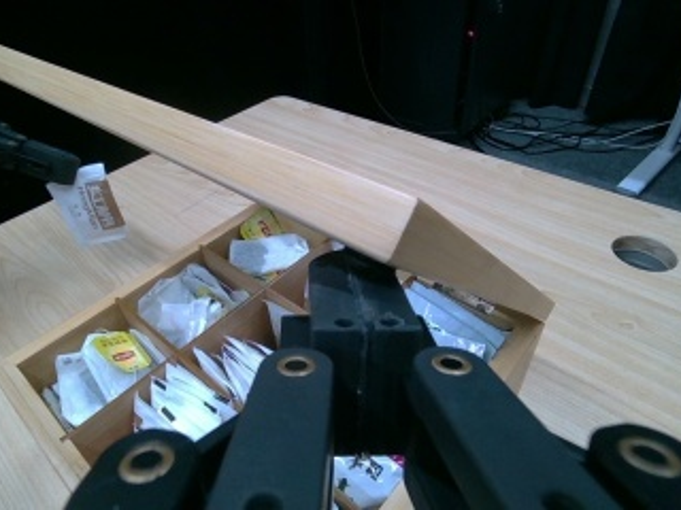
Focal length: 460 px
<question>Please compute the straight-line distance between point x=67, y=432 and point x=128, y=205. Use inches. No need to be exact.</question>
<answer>13</answer>
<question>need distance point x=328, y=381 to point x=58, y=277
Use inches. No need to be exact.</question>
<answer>17</answer>
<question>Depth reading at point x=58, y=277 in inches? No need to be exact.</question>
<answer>17</answer>
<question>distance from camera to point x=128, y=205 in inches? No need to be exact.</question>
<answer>20</answer>
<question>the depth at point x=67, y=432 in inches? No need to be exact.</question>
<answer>9</answer>
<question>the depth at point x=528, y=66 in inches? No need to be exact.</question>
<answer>86</answer>
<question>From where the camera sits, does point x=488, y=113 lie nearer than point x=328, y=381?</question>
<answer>no</answer>
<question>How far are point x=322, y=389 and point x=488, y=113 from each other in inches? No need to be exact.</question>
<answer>86</answer>
